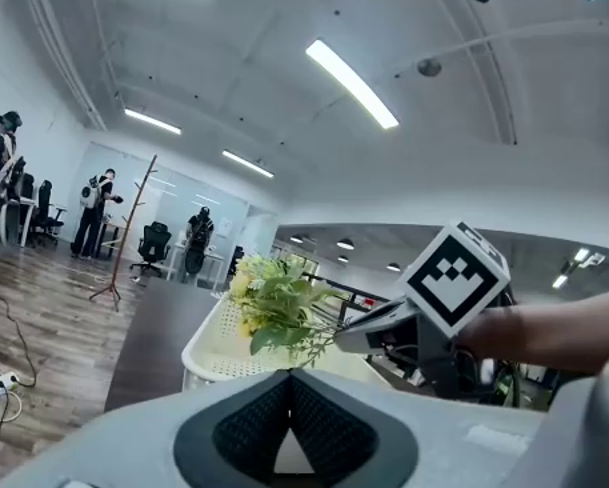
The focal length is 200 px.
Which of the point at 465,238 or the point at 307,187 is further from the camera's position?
the point at 307,187

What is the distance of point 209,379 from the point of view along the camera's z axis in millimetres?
135

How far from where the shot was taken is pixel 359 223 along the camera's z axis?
142.83 inches

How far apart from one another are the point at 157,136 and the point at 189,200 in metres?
1.780

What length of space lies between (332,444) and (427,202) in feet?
10.612

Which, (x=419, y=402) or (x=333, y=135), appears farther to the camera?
(x=333, y=135)

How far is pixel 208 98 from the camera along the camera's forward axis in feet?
11.307

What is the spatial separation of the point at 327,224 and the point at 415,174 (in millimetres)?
2004

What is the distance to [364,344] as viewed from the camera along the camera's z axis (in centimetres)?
19.3

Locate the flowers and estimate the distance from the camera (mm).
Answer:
(275,300), 253 mm

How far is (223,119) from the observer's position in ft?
12.990

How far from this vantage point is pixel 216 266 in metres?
4.289

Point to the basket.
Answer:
[211, 338]

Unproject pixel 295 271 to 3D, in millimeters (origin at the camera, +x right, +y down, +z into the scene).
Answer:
(-12, 36, 266)

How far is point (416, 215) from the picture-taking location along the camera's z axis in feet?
9.124

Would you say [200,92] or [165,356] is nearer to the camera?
[165,356]

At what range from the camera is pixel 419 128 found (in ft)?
8.751

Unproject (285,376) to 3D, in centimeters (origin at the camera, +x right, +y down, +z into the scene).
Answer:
(-0.9, 6.7, 8.8)

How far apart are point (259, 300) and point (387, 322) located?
0.161m
